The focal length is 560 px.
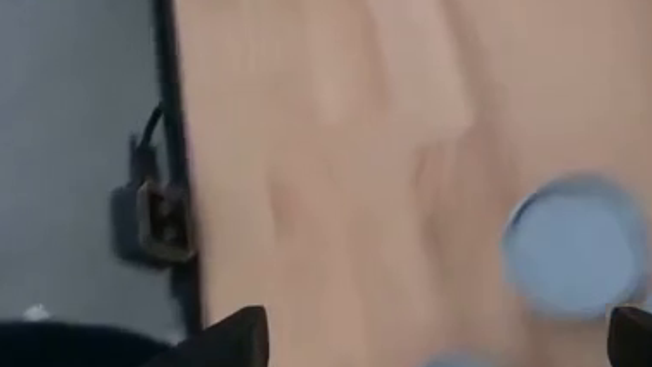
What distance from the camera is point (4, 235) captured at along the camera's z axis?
159.1 centimetres

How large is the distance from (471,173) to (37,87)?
168.3 cm

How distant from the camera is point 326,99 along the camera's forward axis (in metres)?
0.38

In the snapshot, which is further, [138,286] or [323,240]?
[138,286]

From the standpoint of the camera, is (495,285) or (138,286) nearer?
(495,285)

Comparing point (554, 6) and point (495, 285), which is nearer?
point (495, 285)

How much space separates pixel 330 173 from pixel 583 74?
163mm

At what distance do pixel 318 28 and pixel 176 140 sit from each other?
12.8cm

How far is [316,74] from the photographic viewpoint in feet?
1.27

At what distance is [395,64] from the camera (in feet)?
1.20

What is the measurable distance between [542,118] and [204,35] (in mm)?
257

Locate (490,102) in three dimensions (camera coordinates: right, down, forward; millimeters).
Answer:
(99, -49, 332)

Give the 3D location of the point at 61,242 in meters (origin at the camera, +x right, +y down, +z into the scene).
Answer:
(-0.667, 0.153, 1.504)

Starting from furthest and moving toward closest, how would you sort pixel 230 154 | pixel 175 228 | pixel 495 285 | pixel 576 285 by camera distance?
pixel 230 154 → pixel 175 228 → pixel 495 285 → pixel 576 285

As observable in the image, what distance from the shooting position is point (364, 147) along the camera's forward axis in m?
0.36

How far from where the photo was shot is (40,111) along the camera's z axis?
168.4cm

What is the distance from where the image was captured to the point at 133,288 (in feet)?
4.48

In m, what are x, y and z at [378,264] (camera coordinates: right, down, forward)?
(0.032, 0.048, 0.327)

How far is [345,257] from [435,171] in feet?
0.24

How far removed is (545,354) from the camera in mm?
274

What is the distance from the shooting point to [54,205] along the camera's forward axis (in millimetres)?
1556

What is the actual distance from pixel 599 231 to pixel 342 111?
0.19 meters

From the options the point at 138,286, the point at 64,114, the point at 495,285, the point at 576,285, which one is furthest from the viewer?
the point at 64,114
